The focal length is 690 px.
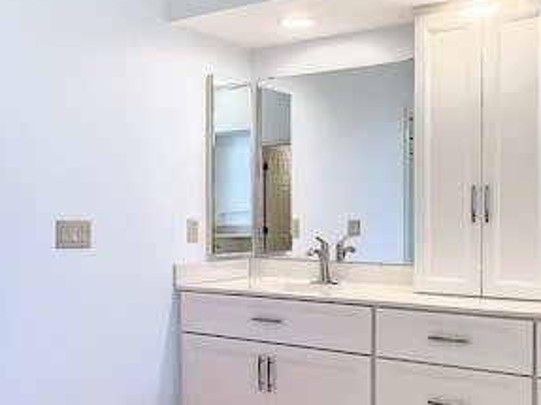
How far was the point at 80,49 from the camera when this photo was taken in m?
2.75

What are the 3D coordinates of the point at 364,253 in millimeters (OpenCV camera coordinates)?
(443, 239, 3168)

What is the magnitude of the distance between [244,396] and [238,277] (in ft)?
2.36

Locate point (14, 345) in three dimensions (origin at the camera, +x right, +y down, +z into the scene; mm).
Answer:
(-909, 514, 2507)

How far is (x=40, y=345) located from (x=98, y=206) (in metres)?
0.58

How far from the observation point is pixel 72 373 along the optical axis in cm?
269

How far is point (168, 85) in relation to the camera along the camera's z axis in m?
3.14

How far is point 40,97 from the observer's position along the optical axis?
2606 mm

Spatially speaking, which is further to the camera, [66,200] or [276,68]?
[276,68]

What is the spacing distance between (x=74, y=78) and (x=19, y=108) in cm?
27

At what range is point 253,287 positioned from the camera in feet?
9.88

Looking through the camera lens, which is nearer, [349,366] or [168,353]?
[349,366]

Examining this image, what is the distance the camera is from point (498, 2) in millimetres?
2588

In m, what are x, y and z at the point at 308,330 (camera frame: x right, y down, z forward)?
(0.15, 0.50, 2.66)

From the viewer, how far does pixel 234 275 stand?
3.42 metres

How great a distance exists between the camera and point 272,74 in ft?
11.6

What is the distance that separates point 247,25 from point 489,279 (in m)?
1.56

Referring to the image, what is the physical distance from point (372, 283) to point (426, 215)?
20.3 inches

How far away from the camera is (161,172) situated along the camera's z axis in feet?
10.1

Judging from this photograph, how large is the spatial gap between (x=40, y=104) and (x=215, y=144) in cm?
96

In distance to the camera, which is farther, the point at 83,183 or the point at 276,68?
the point at 276,68
